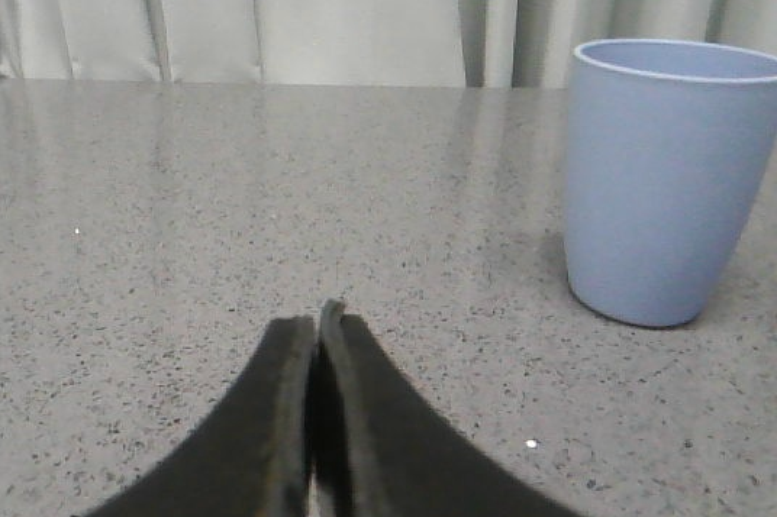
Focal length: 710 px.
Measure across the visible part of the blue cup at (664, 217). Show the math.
True size ≈ 12.2 cm
Opposite edges: (656, 326), (678, 40)
Apparent size = sqrt((678 - 656)^2 + (326 - 40)^2) = 287 px
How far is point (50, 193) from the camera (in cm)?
42.2
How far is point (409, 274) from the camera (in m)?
0.33
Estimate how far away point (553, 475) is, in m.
0.22
